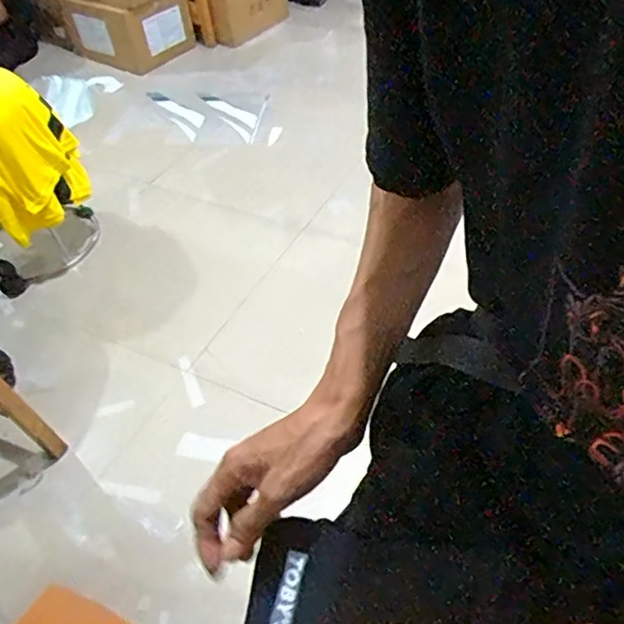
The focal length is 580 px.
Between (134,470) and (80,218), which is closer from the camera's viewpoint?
(134,470)

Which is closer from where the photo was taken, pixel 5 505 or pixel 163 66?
pixel 5 505

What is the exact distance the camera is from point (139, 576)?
1180mm

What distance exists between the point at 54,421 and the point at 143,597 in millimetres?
494

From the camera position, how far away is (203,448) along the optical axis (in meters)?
1.401

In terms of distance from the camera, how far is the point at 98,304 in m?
1.693

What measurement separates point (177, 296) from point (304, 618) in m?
1.345

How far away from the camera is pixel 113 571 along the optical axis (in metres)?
1.192

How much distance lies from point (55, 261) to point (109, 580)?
3.470 feet

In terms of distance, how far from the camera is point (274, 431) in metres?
0.394

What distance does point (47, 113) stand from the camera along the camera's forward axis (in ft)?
5.386

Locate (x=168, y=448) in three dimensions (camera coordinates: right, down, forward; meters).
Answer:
(-0.329, 0.318, 1.385)

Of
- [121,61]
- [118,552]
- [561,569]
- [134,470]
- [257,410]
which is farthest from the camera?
[121,61]

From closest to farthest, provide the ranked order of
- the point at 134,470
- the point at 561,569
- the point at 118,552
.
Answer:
1. the point at 561,569
2. the point at 118,552
3. the point at 134,470

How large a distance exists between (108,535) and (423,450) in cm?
105.4

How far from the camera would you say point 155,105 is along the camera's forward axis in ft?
7.761

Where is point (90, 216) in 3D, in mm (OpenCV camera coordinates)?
(-700, -304, 1922)

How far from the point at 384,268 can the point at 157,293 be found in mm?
1352

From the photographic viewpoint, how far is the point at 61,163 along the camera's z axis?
5.373ft

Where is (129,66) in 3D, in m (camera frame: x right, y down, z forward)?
(-0.786, -1.070, 2.619)

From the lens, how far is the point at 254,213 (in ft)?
6.149

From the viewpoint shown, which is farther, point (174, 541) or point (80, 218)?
point (80, 218)

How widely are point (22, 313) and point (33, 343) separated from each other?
0.132 meters
